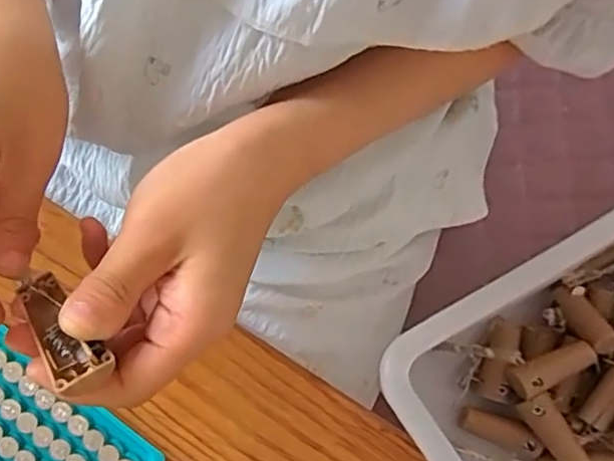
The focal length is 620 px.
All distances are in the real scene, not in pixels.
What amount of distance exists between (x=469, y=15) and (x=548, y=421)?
294 mm

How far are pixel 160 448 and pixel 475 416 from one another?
22.8cm

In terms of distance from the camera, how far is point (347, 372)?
0.419 meters

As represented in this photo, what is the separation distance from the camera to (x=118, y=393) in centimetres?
20.2

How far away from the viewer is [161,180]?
21.2cm

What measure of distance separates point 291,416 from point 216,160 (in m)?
0.186

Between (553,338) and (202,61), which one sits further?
(553,338)

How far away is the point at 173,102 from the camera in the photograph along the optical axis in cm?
25.4

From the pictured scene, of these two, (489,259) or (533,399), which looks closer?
(533,399)

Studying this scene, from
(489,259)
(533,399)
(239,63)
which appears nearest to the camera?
(239,63)

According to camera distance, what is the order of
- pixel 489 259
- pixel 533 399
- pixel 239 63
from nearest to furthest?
pixel 239 63, pixel 533 399, pixel 489 259

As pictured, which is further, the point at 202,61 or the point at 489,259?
the point at 489,259

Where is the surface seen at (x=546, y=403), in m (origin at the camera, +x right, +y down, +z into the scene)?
(0.146, 0.111, 0.431)

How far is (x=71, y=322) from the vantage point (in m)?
0.191

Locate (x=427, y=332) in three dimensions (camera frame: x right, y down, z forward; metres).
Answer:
(0.064, 0.059, 0.373)

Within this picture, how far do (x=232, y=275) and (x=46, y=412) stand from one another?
165mm

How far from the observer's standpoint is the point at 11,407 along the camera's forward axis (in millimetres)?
301

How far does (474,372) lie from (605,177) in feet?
0.594

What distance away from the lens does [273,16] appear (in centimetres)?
22.6

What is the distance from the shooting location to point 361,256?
1.234 feet

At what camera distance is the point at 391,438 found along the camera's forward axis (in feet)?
1.174

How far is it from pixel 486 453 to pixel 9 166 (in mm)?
367

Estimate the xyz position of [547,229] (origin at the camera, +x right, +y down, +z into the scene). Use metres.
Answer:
(0.169, 0.001, 0.508)
